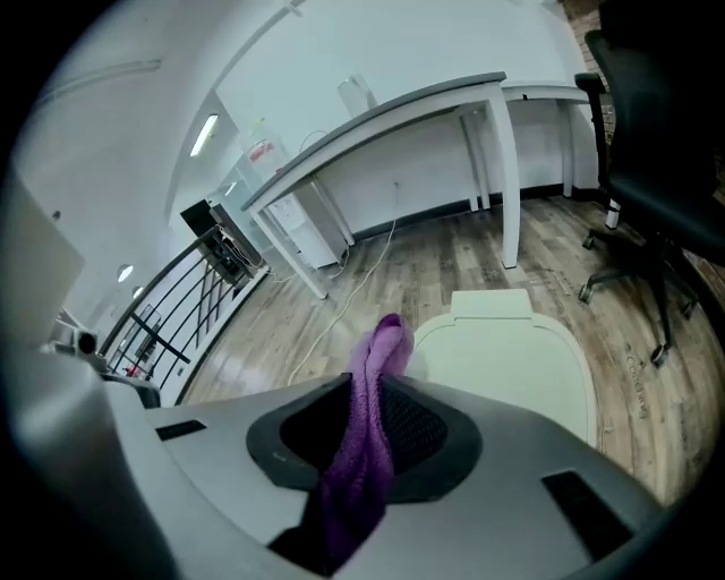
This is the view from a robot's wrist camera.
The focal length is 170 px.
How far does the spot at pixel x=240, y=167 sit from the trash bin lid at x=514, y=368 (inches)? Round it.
196 inches
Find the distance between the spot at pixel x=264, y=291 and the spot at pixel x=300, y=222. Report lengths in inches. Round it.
43 inches
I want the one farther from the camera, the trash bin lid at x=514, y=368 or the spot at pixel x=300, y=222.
The spot at pixel x=300, y=222
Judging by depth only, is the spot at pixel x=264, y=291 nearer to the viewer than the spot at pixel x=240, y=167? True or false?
True
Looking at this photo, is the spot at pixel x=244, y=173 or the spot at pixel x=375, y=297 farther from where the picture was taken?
The spot at pixel x=244, y=173
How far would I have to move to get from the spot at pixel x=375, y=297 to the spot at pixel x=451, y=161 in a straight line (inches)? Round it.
43 inches
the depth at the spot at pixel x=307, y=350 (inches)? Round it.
34 inches
